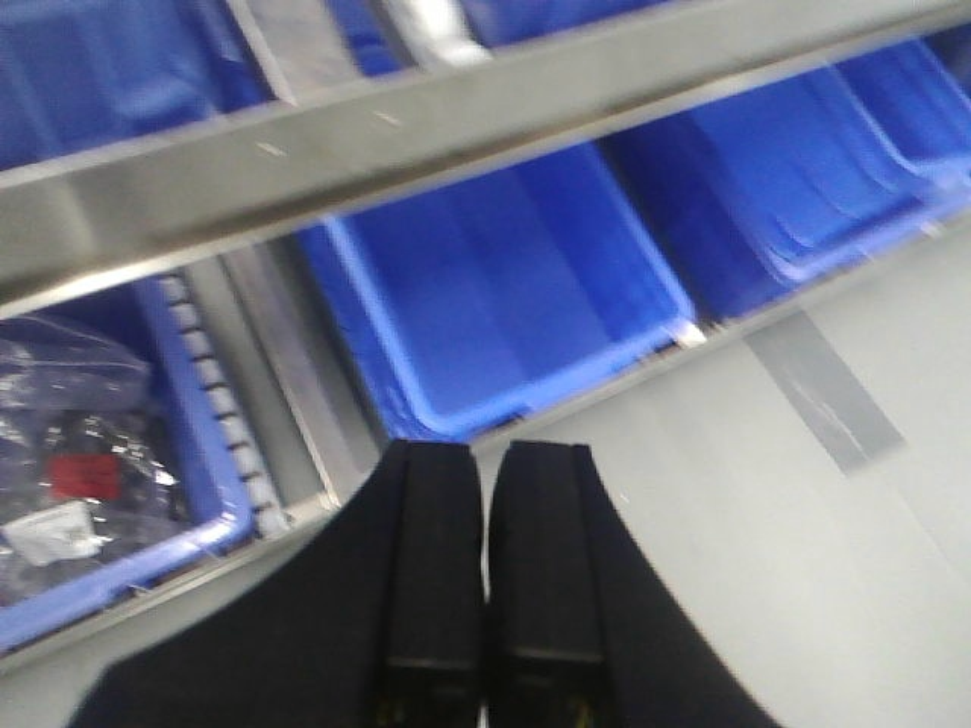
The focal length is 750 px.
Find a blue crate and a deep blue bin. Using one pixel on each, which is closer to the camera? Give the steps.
Blue crate: pixel (132, 314), depth ~ 81.3 cm
Deep blue bin: pixel (493, 294), depth ~ 94.7 cm
Depths: 81.3 < 94.7
Answer: blue crate
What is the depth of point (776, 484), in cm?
112.8
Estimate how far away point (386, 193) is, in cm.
43.3
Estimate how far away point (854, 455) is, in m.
1.158
